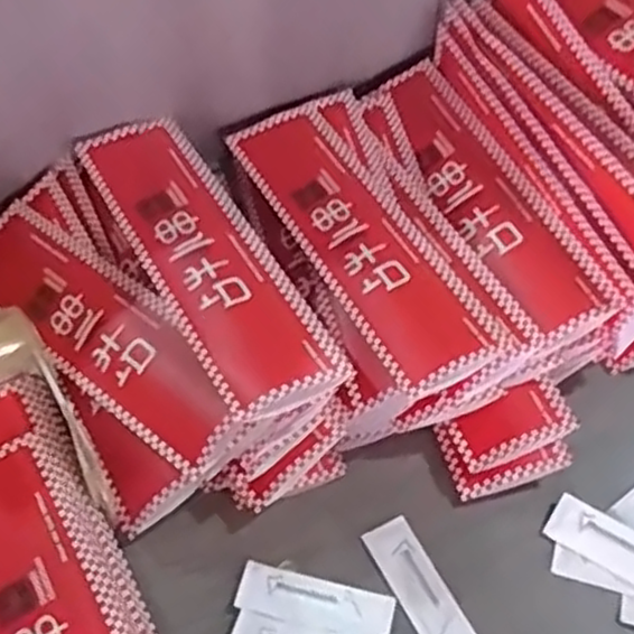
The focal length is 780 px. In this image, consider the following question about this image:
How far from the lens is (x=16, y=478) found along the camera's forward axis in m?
0.462

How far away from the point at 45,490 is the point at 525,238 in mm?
343

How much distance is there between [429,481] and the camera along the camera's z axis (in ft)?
1.649

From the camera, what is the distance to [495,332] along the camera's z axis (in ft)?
1.590

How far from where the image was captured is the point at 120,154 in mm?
588

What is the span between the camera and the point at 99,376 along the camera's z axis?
0.501m

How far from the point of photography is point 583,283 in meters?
0.494

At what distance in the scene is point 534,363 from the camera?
1.620 ft

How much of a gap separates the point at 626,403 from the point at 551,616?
0.162 meters

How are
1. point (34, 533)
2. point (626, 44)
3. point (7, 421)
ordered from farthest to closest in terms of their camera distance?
point (626, 44) > point (7, 421) > point (34, 533)

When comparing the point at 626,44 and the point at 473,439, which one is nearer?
the point at 473,439

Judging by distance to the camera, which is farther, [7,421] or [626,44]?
[626,44]

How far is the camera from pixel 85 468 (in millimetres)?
460

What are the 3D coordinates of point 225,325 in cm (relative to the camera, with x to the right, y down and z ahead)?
(-5.5, 0.6, 47.2)

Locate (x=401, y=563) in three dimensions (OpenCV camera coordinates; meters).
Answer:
(0.052, 0.152, 0.469)

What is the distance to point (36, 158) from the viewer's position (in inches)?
23.46

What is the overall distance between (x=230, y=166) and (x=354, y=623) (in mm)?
380

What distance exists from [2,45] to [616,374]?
0.464 meters

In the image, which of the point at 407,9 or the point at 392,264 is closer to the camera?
the point at 392,264

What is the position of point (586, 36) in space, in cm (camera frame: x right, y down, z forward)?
(18.5, -19.1, 56.0)

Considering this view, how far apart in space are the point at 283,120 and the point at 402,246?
6.67 inches

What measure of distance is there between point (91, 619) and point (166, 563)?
6.8 cm

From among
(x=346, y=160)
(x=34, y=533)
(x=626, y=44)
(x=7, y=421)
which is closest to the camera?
(x=34, y=533)
